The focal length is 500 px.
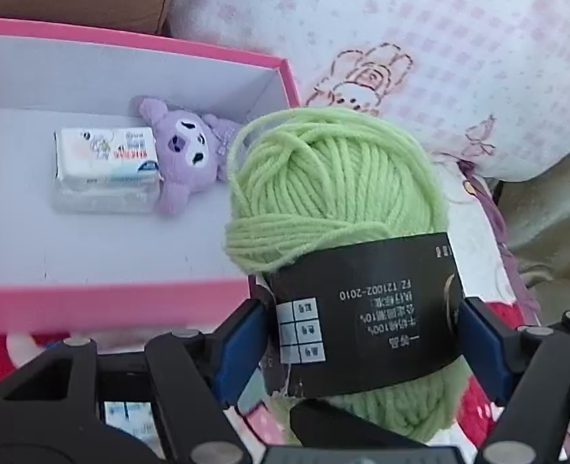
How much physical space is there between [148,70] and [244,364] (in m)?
0.347

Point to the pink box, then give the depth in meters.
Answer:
[87, 308], 0.300 meters

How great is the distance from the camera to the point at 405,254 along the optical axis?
135 mm

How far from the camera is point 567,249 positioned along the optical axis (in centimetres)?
87.4

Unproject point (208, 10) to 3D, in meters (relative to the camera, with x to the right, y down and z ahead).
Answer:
(-0.074, -0.196, 0.414)

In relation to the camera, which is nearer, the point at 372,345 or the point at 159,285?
the point at 372,345

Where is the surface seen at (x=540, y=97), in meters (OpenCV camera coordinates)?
(0.331, -0.173, 0.572)

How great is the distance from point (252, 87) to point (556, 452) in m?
0.434

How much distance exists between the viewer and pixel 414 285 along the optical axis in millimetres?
134

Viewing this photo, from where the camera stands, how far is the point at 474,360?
121 mm

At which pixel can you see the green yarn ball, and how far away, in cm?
[333, 183], 14.1 cm

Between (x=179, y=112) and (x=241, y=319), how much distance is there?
35.4 cm

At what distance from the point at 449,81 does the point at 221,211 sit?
0.971 feet

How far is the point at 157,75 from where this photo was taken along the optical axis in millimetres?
411

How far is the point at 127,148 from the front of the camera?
38.1cm

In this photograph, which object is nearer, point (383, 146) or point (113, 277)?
point (383, 146)

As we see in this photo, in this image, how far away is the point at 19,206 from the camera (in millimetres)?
373

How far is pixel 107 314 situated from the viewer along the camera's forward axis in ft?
1.061

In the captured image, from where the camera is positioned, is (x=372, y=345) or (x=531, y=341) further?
(x=372, y=345)
